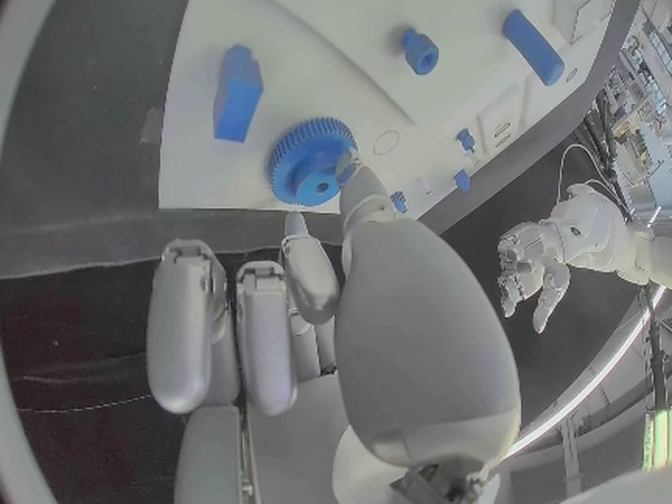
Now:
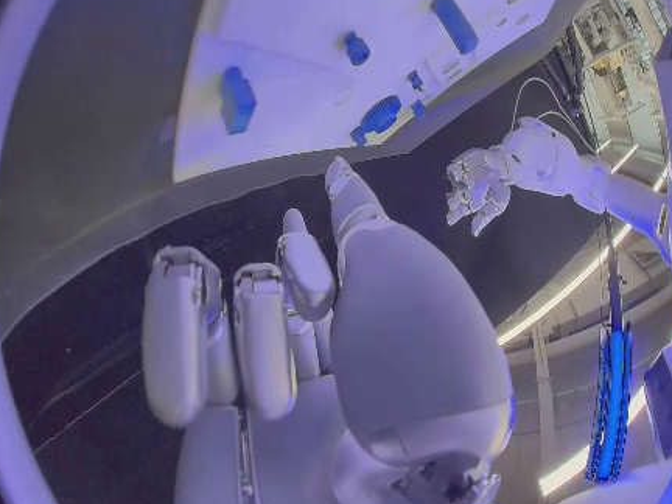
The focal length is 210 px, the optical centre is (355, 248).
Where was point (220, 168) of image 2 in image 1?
[222, 206]
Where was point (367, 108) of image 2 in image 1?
[412, 167]
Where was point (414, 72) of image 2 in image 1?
[465, 130]
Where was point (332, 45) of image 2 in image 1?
[383, 40]
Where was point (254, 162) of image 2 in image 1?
[269, 211]
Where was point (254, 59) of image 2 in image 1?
[269, 36]
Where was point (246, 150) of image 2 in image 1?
[257, 189]
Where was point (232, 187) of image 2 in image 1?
[241, 237]
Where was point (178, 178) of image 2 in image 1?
[164, 203]
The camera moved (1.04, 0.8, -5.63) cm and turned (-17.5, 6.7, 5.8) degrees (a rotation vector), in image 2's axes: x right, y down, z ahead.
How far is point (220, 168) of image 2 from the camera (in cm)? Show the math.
In image 1: (222, 206)
Lens distortion: too large to triangulate
Depth by eye ≈ 16.7 cm
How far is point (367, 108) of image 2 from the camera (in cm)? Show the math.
In image 1: (412, 167)
Lens distortion: too large to triangulate
Depth by eye ≈ 24.6 cm
